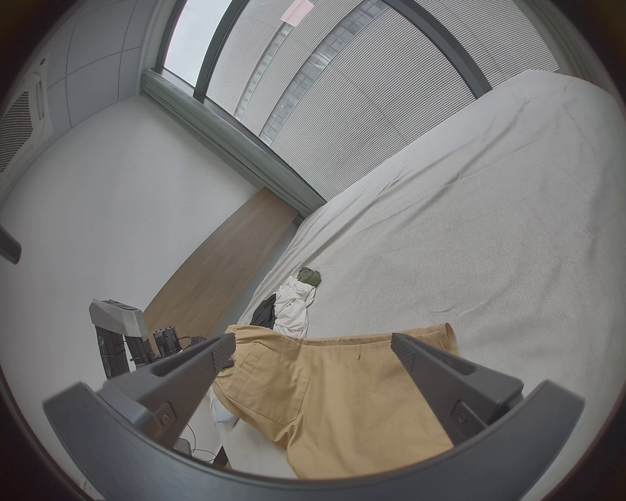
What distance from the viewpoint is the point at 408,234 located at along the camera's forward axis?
1.135 feet

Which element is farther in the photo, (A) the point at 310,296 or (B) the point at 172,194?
(B) the point at 172,194

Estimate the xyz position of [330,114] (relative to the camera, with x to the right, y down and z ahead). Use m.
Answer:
(0.117, -0.903, 0.930)

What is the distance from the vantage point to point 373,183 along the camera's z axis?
764mm

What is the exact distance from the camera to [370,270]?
376 mm

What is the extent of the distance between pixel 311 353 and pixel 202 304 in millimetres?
839

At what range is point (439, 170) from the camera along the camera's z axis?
38.4cm

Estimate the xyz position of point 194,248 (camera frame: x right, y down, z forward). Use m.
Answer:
(-0.764, -0.021, 0.967)

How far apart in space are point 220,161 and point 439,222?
1.636 metres

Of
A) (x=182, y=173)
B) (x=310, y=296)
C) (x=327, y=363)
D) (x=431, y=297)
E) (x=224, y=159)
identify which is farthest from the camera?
(x=224, y=159)

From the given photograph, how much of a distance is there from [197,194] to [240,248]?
548 mm

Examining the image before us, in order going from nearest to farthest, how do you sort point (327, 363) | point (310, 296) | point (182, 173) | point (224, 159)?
point (327, 363) < point (310, 296) < point (182, 173) < point (224, 159)

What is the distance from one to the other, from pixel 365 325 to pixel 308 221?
1.112 metres

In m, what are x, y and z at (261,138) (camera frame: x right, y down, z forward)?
(-0.418, -0.938, 1.214)

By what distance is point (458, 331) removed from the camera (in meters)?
0.155

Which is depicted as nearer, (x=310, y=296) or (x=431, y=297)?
(x=431, y=297)

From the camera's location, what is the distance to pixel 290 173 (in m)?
1.265

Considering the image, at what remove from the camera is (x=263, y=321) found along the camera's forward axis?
1.845ft

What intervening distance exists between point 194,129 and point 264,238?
1.215m

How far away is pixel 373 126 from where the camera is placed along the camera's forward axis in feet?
2.896

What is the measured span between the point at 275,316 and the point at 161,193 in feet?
3.998

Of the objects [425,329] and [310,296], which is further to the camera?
[310,296]

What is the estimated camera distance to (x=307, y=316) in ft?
1.492
